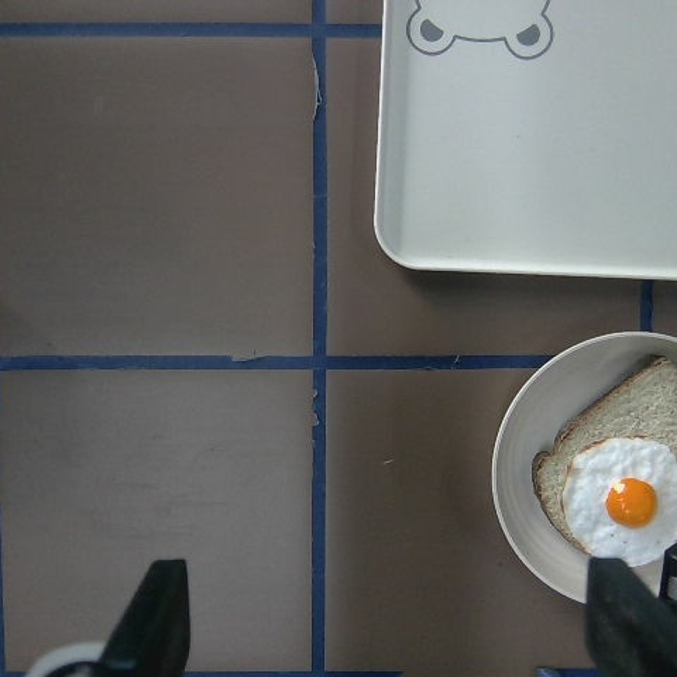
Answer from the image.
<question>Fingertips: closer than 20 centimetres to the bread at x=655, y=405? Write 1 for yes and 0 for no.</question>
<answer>0</answer>
